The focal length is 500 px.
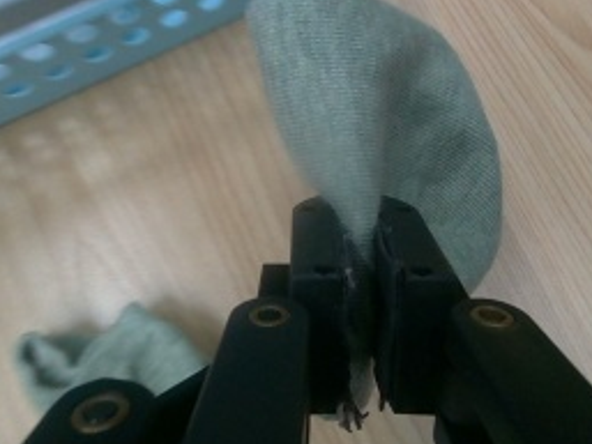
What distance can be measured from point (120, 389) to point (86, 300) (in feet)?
0.448

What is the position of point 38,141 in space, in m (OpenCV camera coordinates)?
(-0.099, -0.031, 0.193)

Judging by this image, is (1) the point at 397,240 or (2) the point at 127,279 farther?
(2) the point at 127,279

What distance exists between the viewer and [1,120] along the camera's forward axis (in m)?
0.186

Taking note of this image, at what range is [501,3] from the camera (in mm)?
210

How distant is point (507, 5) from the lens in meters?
0.210

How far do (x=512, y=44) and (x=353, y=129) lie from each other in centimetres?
15.5

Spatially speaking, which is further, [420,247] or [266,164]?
[266,164]

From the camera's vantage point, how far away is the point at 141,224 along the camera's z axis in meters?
0.190

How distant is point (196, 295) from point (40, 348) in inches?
2.16

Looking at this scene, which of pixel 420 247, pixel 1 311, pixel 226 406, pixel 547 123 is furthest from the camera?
pixel 547 123

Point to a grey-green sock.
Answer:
[390,113]

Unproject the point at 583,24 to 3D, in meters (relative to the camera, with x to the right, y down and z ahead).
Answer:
(0.124, -0.085, 0.211)

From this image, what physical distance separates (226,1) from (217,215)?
0.080m

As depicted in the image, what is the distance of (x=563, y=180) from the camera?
0.201 m

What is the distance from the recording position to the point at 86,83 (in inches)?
7.55

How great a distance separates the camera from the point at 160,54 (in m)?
0.200

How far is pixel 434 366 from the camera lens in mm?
78
